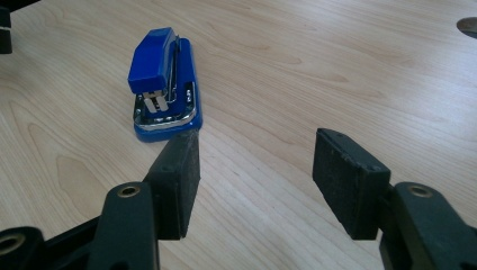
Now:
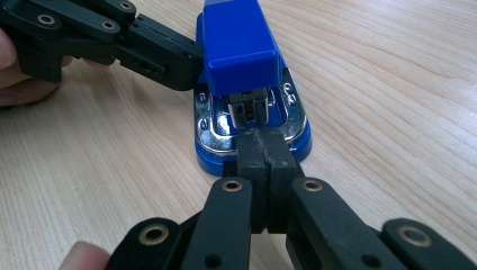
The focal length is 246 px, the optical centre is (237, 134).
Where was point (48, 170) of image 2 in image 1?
out of view
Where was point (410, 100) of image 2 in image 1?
[266, 165]
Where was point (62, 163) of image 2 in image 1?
out of view
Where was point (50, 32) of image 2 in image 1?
out of view
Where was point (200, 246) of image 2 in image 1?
on the gripper
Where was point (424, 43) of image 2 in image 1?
[282, 115]
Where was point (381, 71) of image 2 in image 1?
[250, 141]
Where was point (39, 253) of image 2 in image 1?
out of view
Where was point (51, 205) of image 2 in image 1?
out of view
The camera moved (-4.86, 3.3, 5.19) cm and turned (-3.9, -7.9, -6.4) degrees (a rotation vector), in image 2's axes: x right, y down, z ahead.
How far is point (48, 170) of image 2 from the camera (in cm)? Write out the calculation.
Same point in image 1: out of view, so can't triangulate
Estimated depth ≈ 13.5 cm
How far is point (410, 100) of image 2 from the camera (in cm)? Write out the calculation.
Same point in image 1: (266, 165)
Lens distortion: small
Without the rotation = (266, 165) rotated by (3.9, 7.9, 6.4) degrees = (298, 154)
Disparity in x = 298 − 410 = -112 px
Pixels from centre = 298 − 237 = 61 px
Depth = (focal length × move right − pixels from centre × move ahead) / disparity = (246 × (-4.86) − 61 × 5.19) / (-112) = (-1195.56 − 316.59) / (-112) = -1512.15 / (-112) = 13.5 cm
